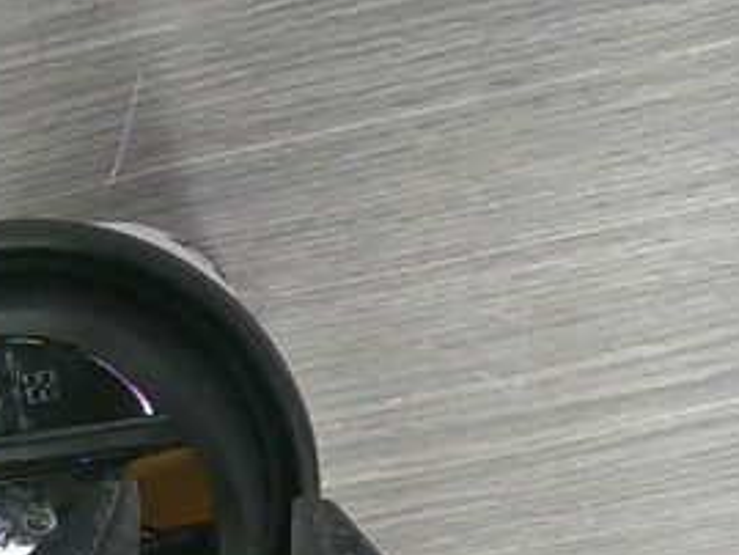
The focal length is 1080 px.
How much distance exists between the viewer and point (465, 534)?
0.960ft

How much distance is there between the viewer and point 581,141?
277 mm

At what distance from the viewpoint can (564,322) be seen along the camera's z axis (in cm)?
28.5

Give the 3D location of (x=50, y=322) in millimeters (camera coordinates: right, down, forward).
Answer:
(-45, 6, 150)

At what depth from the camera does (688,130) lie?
0.915 feet

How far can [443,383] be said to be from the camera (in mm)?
284

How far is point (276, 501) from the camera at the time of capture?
6.49 inches

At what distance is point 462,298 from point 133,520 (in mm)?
162

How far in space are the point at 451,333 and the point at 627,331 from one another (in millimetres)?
45

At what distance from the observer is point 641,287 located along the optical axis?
0.28 m

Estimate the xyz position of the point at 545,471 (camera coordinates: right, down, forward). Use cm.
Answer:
(4.6, 5.2, 29.1)

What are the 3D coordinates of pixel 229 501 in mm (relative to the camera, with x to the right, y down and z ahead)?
(-21, 33, 157)

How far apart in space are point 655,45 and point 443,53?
0.05 metres

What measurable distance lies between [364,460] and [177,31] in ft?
0.39

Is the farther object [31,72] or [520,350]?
[520,350]

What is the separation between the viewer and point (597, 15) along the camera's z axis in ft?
0.89

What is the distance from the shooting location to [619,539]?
297 millimetres

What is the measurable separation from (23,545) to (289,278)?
0.424 ft

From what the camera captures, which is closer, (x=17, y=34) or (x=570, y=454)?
(x=17, y=34)

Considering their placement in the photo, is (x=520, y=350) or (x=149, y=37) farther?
(x=520, y=350)
